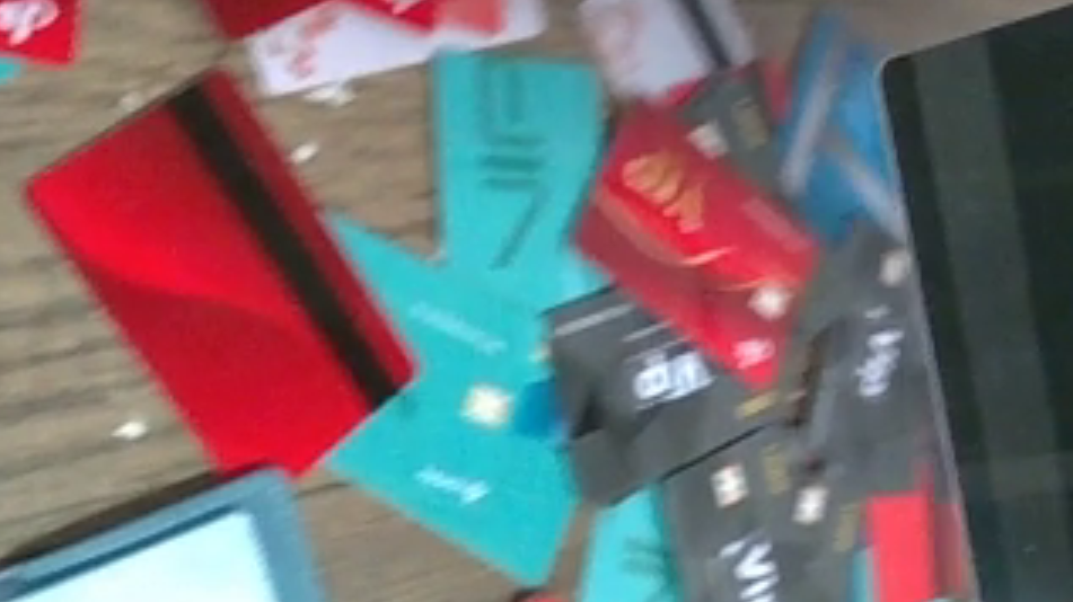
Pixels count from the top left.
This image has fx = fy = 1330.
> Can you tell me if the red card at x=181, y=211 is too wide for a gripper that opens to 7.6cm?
No
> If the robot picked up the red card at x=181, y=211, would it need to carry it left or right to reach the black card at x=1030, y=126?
Right
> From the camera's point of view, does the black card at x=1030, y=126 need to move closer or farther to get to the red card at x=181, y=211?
Farther
